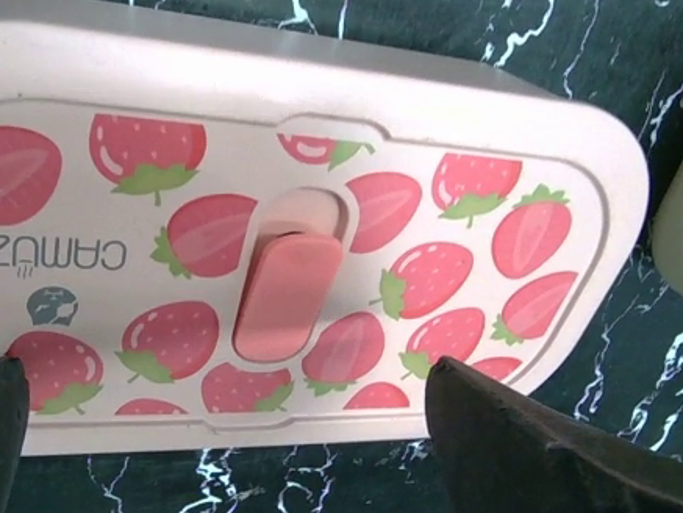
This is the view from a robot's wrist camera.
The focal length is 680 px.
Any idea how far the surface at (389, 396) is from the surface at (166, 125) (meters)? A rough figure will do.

Around 0.10 m

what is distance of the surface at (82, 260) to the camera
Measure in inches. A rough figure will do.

Around 5 in

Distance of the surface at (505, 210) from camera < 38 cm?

Yep

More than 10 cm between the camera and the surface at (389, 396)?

Yep

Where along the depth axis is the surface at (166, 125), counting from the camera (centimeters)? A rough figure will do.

Around 12 cm

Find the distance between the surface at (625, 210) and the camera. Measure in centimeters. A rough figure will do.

Around 18 cm

